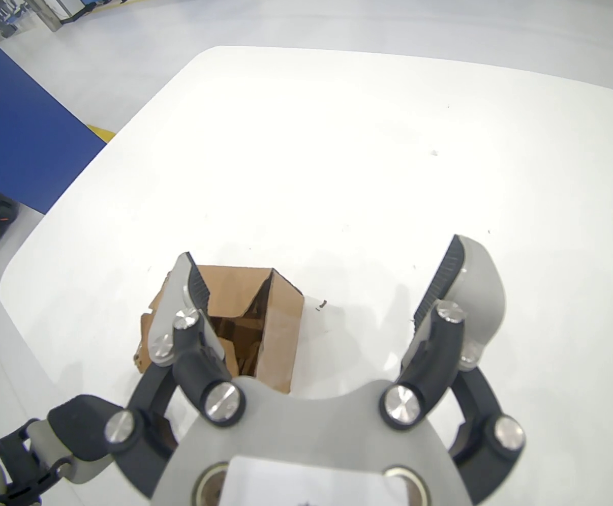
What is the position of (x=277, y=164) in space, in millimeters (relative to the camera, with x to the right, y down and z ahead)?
(-34, -116, 311)

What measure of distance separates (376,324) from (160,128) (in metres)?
0.458

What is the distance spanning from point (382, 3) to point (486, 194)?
2271 mm

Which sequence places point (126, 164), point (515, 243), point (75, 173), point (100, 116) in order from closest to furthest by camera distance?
point (515, 243), point (126, 164), point (75, 173), point (100, 116)

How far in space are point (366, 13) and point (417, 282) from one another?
225.6 cm

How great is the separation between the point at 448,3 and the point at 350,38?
0.714 meters

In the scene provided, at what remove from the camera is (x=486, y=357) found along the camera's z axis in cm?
18.7

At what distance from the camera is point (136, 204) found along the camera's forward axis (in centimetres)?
33.7

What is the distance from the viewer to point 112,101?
1909mm

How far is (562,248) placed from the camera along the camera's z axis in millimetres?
203

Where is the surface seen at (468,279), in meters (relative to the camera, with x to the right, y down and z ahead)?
(0.052, 0.008, 0.078)

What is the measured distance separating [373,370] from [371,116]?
0.295 m

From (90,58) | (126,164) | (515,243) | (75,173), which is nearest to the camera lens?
(515,243)

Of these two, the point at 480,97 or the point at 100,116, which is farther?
the point at 100,116

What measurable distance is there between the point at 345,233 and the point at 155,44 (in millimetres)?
3212

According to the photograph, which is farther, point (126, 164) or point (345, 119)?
point (126, 164)

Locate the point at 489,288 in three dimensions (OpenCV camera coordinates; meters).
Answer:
(0.058, 0.011, 0.076)

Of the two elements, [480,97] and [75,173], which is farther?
[75,173]

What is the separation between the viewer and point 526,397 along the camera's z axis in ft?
0.564

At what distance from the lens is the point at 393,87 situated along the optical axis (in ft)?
1.050

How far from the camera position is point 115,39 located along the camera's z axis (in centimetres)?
255.7

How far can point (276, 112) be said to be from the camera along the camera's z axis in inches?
13.89

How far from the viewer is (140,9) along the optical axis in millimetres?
2840
